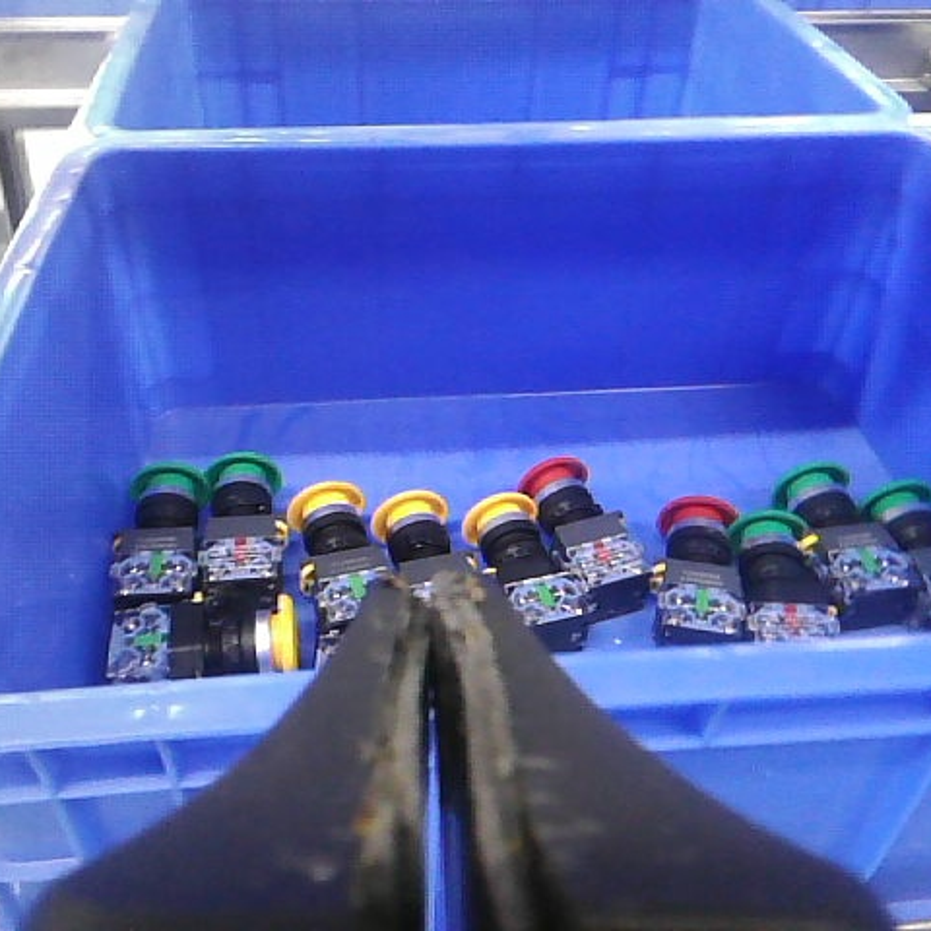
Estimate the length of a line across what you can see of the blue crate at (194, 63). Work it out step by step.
Physical span ≈ 43.0 cm
Edges: (108, 67), (845, 52)
Span in the image = √((845 - 108)² + (67 - 52)²) = 737 px
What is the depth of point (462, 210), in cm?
48.2
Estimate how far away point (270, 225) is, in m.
0.479
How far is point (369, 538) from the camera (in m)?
0.471
